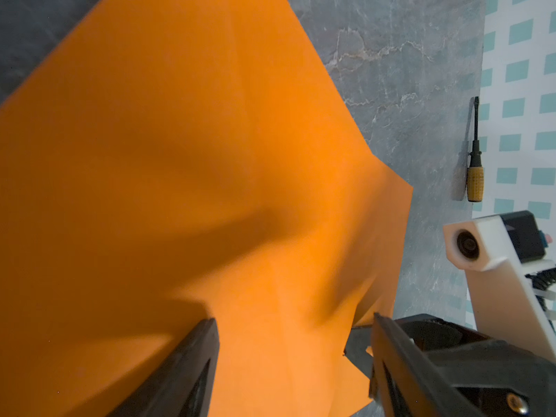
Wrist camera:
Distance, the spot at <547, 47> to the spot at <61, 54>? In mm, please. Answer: 641 mm.
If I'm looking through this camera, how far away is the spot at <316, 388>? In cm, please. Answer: 15.2 cm.
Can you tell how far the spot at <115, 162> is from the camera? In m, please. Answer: 0.073 m.
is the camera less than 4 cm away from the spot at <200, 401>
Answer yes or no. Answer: No.
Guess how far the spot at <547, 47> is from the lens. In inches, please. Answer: 14.5 in.
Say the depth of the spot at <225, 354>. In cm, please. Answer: 10.7 cm.
